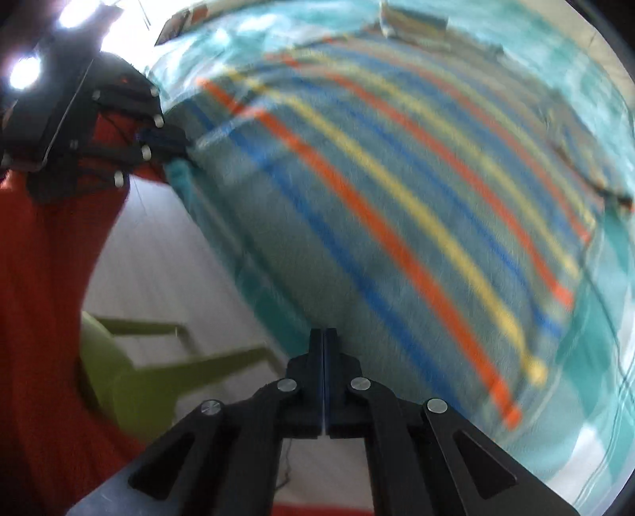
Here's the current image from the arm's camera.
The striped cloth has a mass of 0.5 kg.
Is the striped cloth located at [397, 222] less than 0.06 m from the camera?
no
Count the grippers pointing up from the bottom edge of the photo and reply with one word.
One
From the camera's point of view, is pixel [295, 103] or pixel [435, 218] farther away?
pixel [295, 103]
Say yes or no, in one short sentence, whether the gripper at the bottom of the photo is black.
Yes, the gripper is black.
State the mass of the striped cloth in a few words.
0.5 kg
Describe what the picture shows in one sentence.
A black gripper points toward a grey striped cloth lying on a teal and white patterned surface, with red fabric and a green object on the left.
